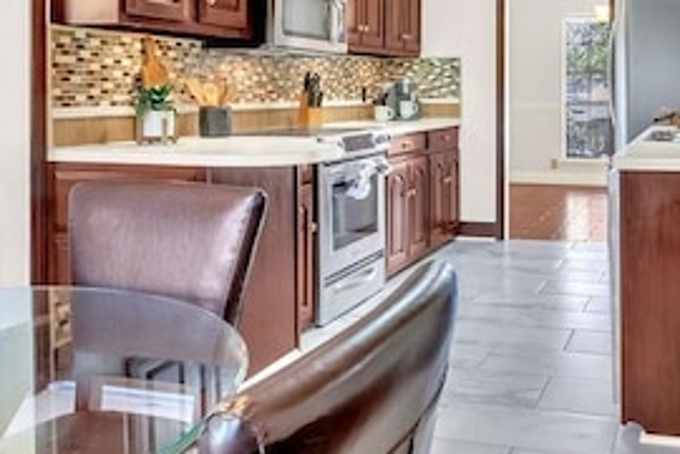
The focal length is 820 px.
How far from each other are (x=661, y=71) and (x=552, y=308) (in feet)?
5.44

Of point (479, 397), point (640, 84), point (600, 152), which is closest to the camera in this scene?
point (479, 397)

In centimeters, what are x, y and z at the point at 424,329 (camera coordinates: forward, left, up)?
(76, -8, -9)

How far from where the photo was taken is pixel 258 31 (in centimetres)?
409

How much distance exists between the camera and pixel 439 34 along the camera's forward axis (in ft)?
20.3

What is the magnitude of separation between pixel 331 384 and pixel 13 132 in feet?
10.0

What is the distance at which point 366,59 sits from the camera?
6.15 m

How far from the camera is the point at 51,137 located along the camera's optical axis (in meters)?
3.44

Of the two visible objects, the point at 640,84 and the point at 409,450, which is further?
the point at 640,84

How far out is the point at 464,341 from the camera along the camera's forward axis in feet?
12.3

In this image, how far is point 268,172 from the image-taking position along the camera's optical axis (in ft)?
11.3

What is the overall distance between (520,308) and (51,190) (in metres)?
2.29

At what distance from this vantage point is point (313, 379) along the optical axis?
60cm

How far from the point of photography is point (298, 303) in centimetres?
363

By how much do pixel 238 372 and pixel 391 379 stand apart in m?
0.80

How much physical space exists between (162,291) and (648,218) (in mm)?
1445

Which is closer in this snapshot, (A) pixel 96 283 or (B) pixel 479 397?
(A) pixel 96 283

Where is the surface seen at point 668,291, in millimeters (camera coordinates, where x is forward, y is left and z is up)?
(2487, -1021, -201)

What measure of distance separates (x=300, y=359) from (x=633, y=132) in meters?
4.66

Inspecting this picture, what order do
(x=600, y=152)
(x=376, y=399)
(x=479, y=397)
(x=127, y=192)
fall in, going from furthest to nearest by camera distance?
(x=600, y=152) → (x=479, y=397) → (x=127, y=192) → (x=376, y=399)

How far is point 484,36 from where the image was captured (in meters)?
6.04

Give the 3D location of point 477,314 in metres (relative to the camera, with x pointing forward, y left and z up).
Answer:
(4.21, -0.71, -0.43)

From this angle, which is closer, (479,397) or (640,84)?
(479,397)
